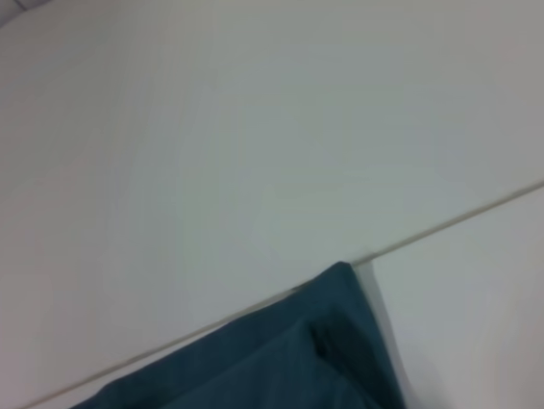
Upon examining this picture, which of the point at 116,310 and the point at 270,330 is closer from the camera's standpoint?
the point at 270,330

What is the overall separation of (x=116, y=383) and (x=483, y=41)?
292 millimetres

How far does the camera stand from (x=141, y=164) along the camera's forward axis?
461 millimetres

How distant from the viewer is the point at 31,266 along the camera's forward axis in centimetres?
45.9

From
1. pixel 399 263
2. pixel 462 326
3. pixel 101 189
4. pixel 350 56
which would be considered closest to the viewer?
pixel 462 326

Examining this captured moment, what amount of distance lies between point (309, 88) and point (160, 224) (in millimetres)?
141

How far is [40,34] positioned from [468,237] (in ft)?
2.08

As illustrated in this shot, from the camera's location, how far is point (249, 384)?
0.909ft

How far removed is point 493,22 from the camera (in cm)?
35.3

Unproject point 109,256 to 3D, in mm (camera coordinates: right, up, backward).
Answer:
(-115, -37, -415)

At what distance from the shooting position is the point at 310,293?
29.9 cm

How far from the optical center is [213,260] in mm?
360

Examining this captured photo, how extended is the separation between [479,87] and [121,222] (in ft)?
0.86

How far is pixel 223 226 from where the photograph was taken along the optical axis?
0.37 metres

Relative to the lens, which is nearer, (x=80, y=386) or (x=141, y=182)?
(x=80, y=386)

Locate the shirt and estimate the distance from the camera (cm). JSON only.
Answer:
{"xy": [281, 387], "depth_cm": 26.4}

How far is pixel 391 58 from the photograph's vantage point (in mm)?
382

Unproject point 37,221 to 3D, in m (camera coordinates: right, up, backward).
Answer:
(-0.193, -0.014, -0.490)
